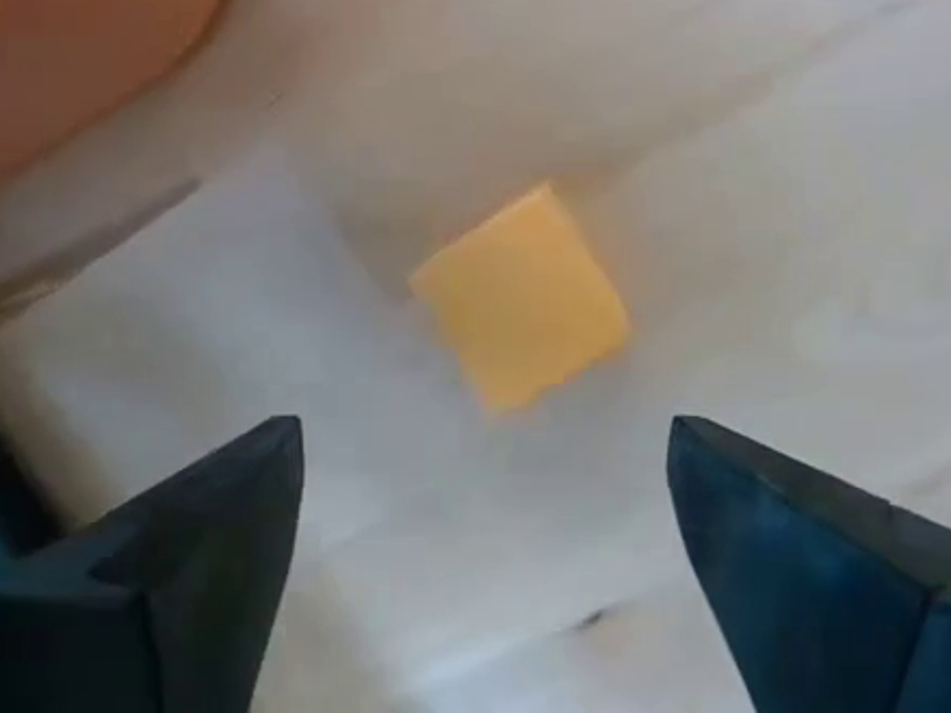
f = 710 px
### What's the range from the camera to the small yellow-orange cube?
~5.0 inches

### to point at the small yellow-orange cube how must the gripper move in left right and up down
Right 0.3 inches; up 0.5 inches

